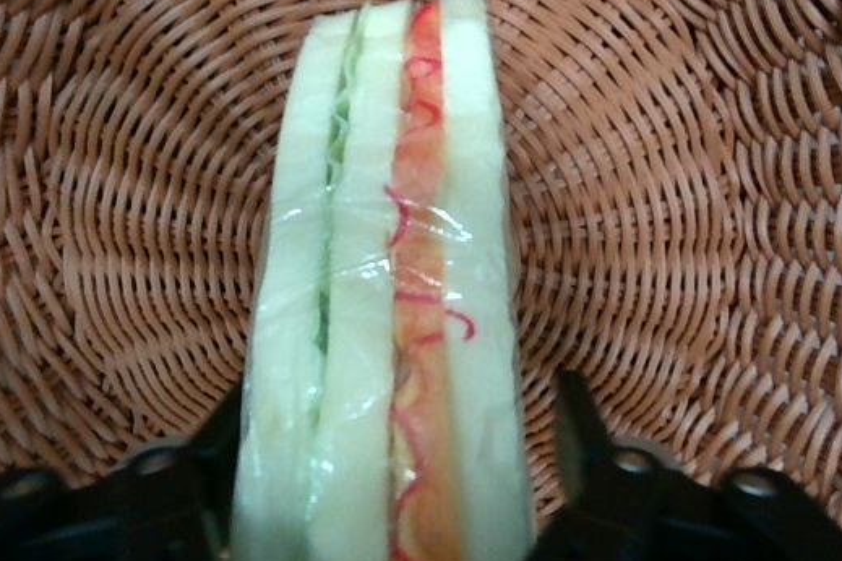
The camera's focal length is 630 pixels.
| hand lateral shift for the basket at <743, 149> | 9 cm right |
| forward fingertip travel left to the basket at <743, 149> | 3 cm |
